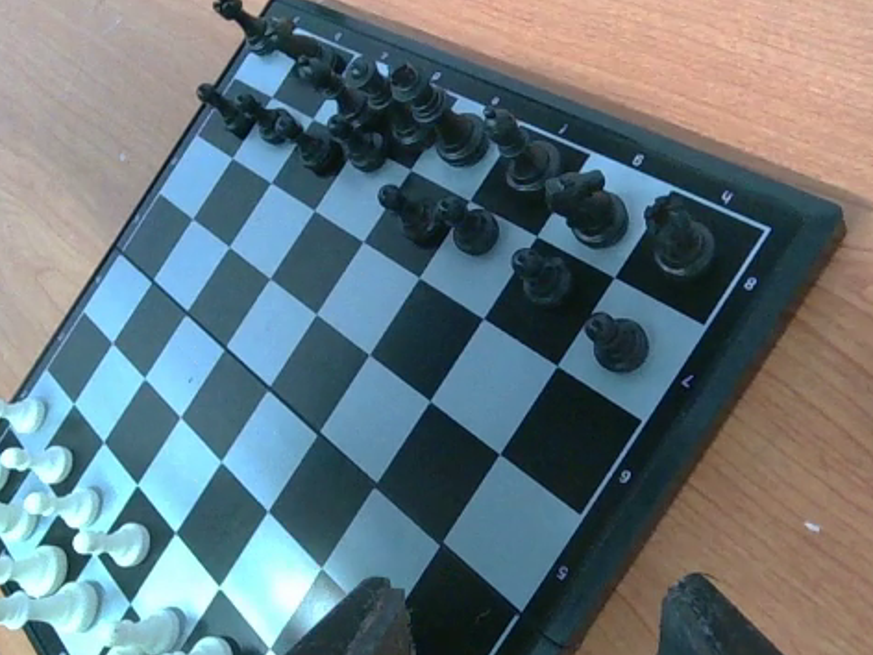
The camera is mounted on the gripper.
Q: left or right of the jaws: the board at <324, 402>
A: left
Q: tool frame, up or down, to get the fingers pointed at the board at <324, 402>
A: down
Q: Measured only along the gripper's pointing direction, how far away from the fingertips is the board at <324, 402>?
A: 14.9 cm
